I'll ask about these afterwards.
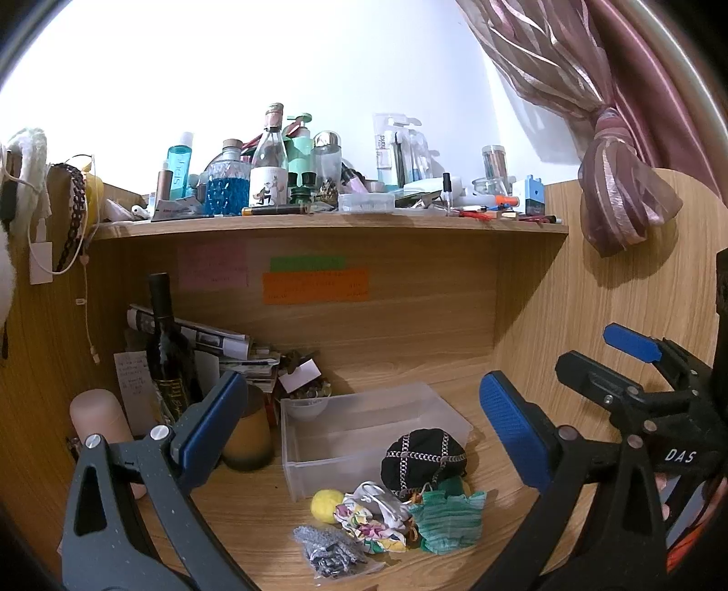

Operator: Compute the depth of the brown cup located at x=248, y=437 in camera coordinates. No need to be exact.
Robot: The distance from the camera to the brown cup located at x=248, y=437 is 12 inches.
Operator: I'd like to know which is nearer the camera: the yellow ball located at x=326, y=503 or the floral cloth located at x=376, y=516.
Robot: When the yellow ball located at x=326, y=503 and the floral cloth located at x=376, y=516 are compared by distance to the camera, the closer is the floral cloth.
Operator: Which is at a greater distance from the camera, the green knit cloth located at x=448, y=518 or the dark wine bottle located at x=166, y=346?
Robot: Of the green knit cloth located at x=448, y=518 and the dark wine bottle located at x=166, y=346, the more distant from the viewpoint is the dark wine bottle.
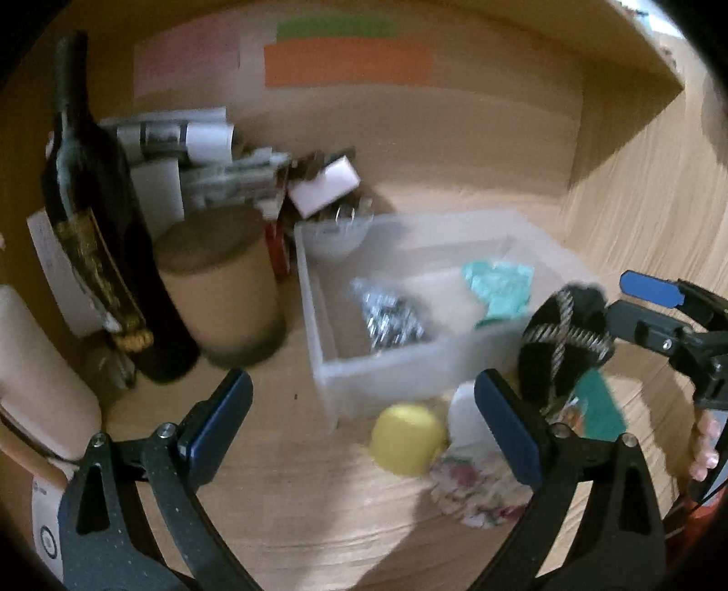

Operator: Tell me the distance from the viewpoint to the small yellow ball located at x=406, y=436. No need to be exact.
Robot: The small yellow ball located at x=406, y=436 is at a depth of 6 inches.
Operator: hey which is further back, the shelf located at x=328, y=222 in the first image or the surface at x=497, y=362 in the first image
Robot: Out of the shelf located at x=328, y=222 in the first image and the surface at x=497, y=362 in the first image, the one further from the camera is the surface at x=497, y=362 in the first image.
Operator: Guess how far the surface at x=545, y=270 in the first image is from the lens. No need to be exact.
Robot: In camera coordinates, the surface at x=545, y=270 in the first image has a depth of 18 inches.
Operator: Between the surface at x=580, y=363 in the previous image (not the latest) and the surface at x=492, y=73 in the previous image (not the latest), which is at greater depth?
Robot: When the surface at x=580, y=363 in the previous image (not the latest) and the surface at x=492, y=73 in the previous image (not the latest) are compared by camera distance, the farther is the surface at x=492, y=73 in the previous image (not the latest).
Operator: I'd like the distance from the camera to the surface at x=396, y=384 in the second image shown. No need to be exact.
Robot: In camera coordinates, the surface at x=396, y=384 in the second image shown has a depth of 6 inches.
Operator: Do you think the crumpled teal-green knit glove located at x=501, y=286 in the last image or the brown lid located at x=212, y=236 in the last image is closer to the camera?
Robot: In the depth comparison of the crumpled teal-green knit glove located at x=501, y=286 in the last image and the brown lid located at x=212, y=236 in the last image, the closer one is the brown lid.
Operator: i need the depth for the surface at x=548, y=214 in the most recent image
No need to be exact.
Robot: The range from the camera to the surface at x=548, y=214 in the most recent image is 17 inches.
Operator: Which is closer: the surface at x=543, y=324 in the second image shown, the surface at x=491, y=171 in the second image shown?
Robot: Of the surface at x=543, y=324 in the second image shown and the surface at x=491, y=171 in the second image shown, the camera is closer to the surface at x=543, y=324 in the second image shown.
